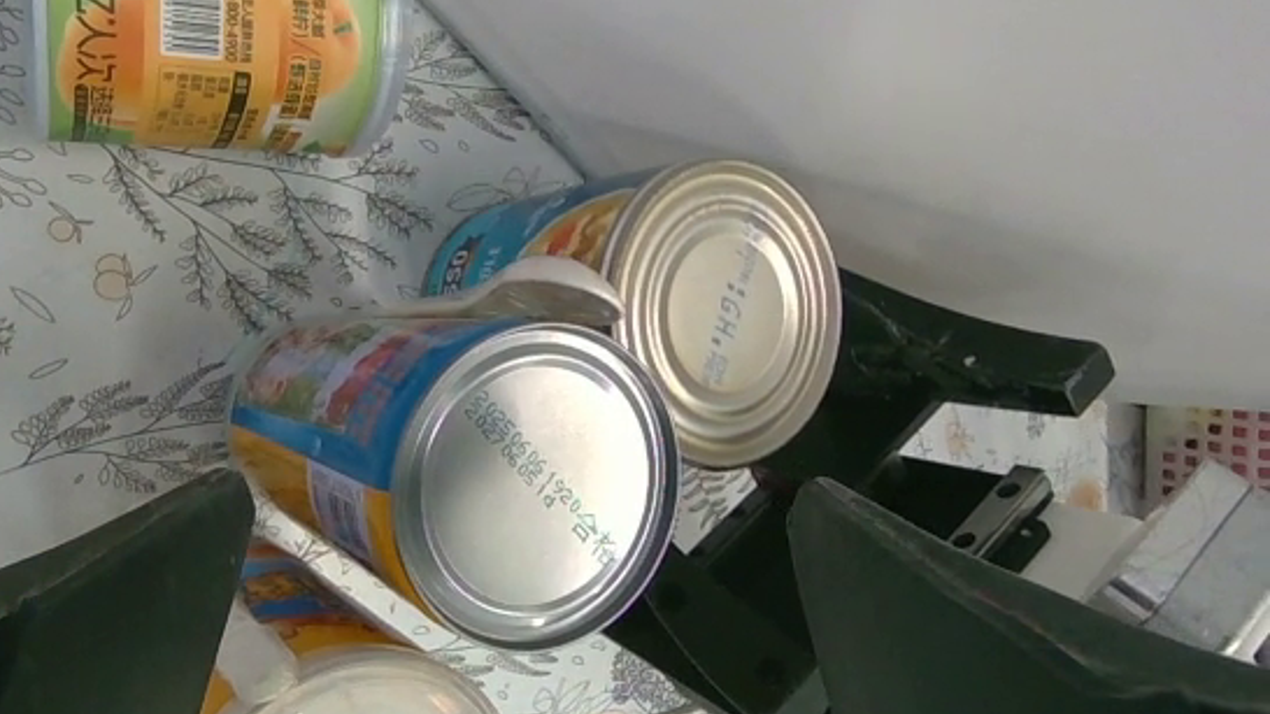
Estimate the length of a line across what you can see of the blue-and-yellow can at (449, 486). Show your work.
True size ~ 5.7 cm
Edge pixels: (430, 615), (474, 319)
Apparent size = sqrt((474 - 430)**2 + (615 - 319)**2) = 299 px
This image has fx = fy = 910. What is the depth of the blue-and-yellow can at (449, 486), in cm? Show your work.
Depth = focal length * true size / apparent size = 910 * 5.7 / 299 = 17.3 cm
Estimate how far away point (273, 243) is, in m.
0.29
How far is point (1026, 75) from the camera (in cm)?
19.6
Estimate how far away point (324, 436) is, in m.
0.19
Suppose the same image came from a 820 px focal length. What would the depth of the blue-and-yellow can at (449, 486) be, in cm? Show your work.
Depth = focal length * true size / apparent size = 820 * 5.7 / 299 = 15.6 cm
